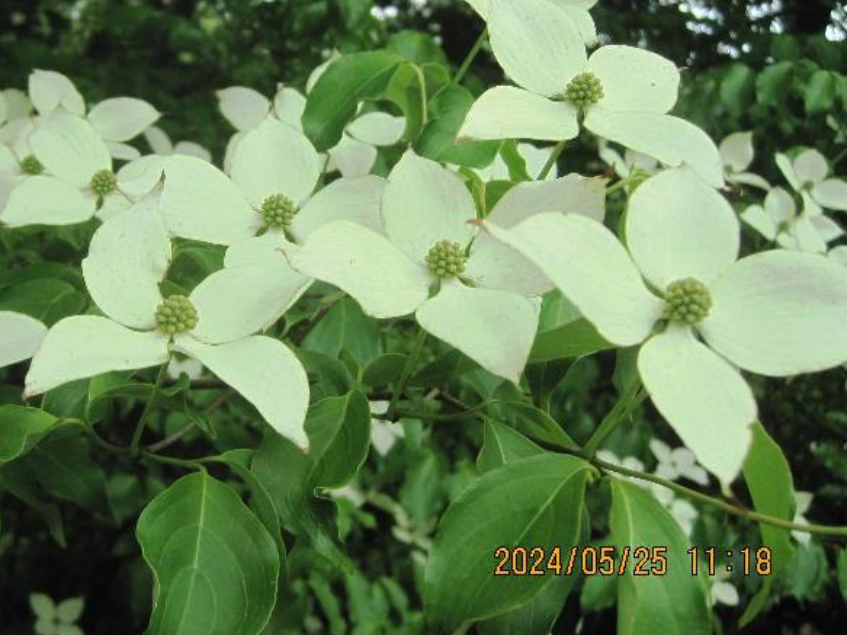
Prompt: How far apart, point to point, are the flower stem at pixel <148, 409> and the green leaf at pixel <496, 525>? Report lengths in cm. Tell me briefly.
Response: roughly 10.2 cm

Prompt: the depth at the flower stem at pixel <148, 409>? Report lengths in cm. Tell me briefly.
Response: 37.2 cm from the camera.

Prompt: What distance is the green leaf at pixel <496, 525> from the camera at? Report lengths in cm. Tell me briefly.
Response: Maybe 34.0 cm.

